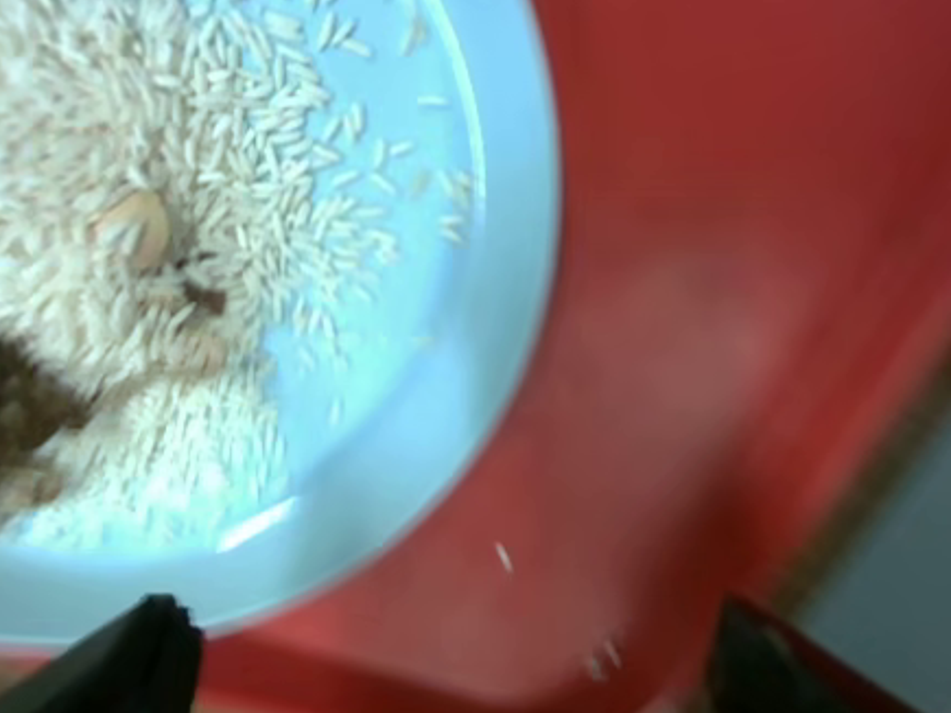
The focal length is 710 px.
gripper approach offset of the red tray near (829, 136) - 11.9cm
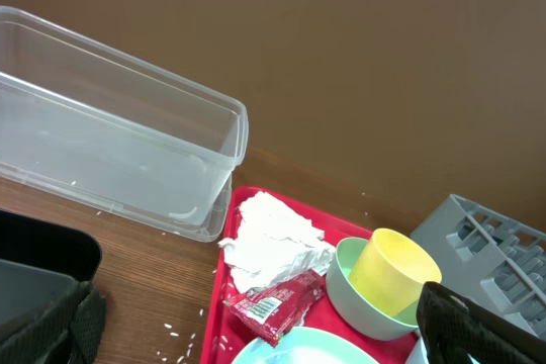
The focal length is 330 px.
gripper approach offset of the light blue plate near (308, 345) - 12.4cm
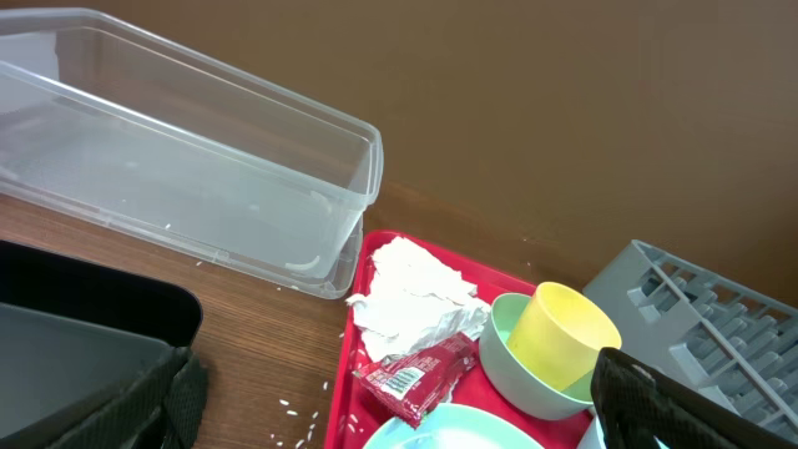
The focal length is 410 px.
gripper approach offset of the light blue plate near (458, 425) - 12.4cm
